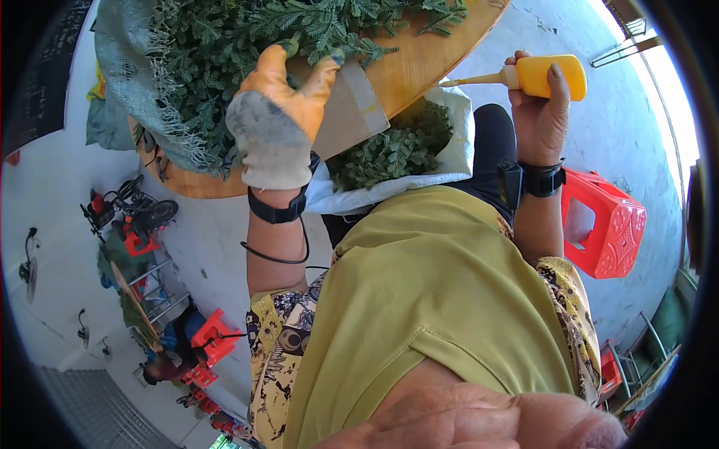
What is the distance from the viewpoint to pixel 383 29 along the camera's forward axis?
0.23 meters

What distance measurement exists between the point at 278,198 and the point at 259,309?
0.16 metres

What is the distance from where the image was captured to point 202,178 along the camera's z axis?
44.7 cm

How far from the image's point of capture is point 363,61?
255mm

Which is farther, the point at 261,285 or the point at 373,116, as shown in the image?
the point at 261,285

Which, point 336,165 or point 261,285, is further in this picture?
point 336,165

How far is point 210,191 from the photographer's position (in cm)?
44.9

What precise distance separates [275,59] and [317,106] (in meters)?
0.06

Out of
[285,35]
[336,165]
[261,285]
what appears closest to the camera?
[285,35]

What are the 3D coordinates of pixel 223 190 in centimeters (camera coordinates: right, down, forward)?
(-27.7, -5.8, 44.0)

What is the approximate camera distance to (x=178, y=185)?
1.592 ft

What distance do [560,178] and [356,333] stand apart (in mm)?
306

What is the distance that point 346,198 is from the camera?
501mm

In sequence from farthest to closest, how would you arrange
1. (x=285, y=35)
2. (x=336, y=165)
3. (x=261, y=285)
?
(x=336, y=165), (x=261, y=285), (x=285, y=35)

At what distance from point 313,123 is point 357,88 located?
0.12 metres

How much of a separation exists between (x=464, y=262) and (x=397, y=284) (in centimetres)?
7.7

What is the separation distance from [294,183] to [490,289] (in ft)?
0.72

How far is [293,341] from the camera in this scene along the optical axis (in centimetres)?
22.6

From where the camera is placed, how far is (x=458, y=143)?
383 mm

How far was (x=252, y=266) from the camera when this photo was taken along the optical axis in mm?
301

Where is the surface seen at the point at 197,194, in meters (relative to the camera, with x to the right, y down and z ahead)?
(-0.371, -0.055, 0.461)

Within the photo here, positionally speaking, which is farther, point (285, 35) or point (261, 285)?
point (261, 285)

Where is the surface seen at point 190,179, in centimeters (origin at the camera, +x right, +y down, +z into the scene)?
(-39.8, -9.3, 46.1)
